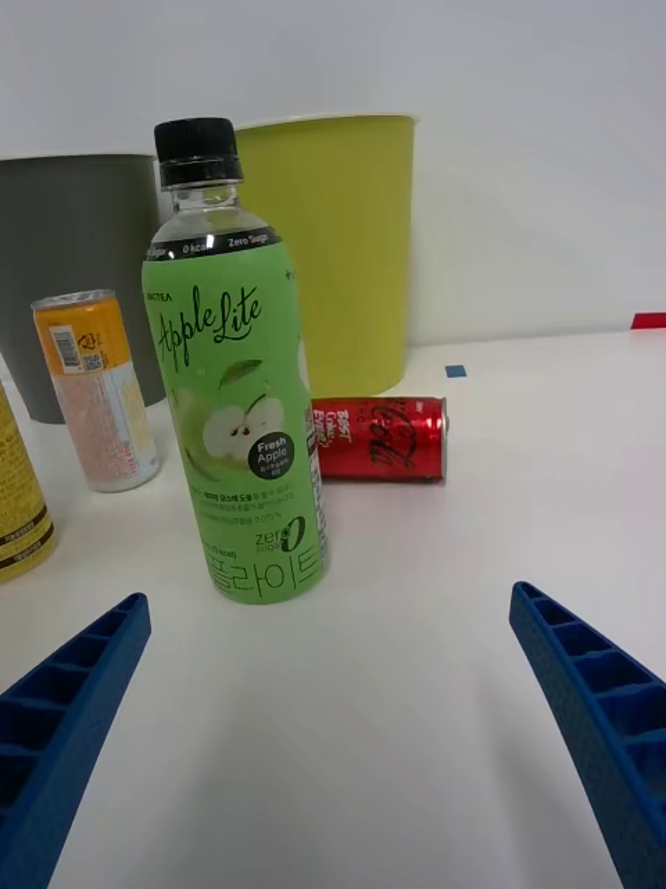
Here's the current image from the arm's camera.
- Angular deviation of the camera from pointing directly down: 65 deg
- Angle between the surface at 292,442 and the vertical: 1 deg
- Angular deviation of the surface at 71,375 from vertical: 0 deg
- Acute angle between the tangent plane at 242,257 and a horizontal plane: 67 deg
